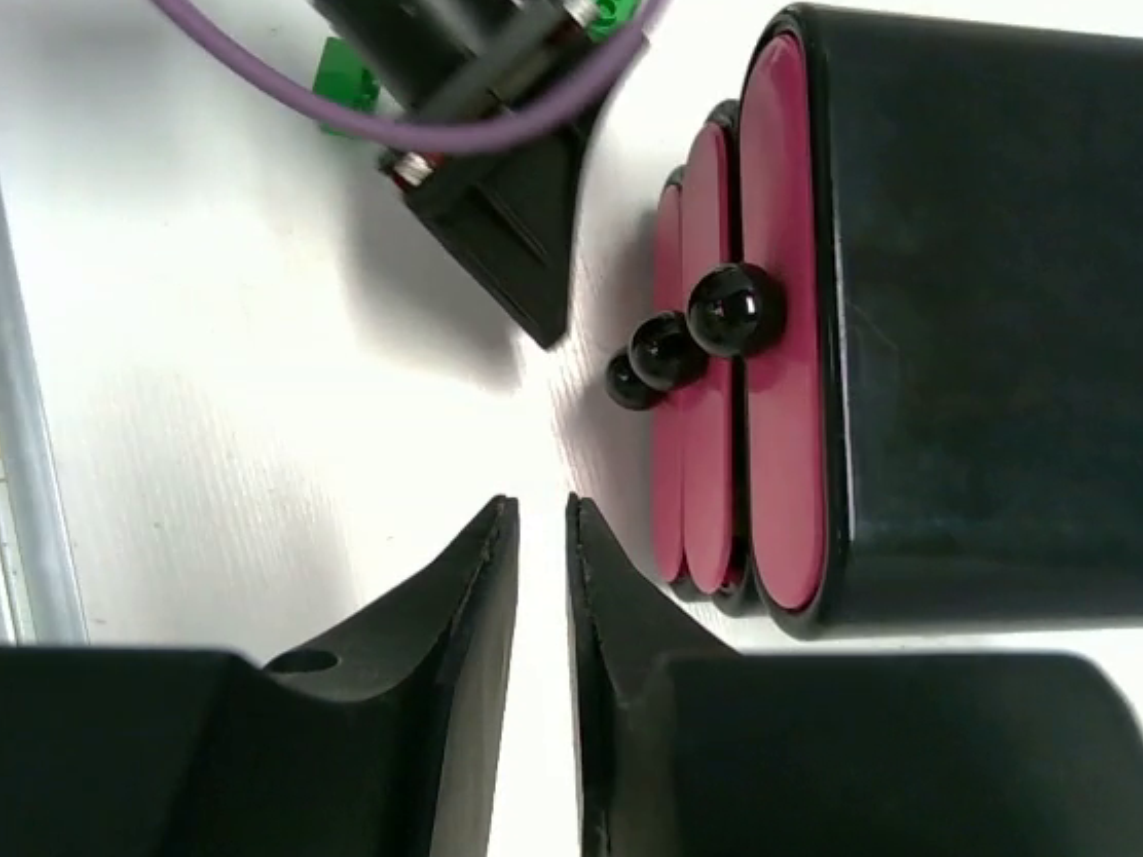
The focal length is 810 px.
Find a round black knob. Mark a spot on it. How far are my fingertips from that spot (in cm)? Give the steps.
Where the fingertips would meet: at (542, 517), depth ~ 14.9 cm
Round black knob: at (736, 301), depth ~ 23.7 cm
Forward = object depth - fingertip depth = 23.7 - 14.9 = 8.8 cm
Right of the fingertips ~ 5.4 cm
Down from the fingertips ~ -5.4 cm
Distance = sqrt(forward**2 + right**2 + down**2) = sqrt(8.8**2 + 5.4**2 + (-5.4)**2) = 11.7 cm
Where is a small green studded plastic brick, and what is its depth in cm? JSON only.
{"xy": [344, 81], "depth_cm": 36.2}
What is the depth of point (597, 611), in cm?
9.2
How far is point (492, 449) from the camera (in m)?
0.38
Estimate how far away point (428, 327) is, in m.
0.38
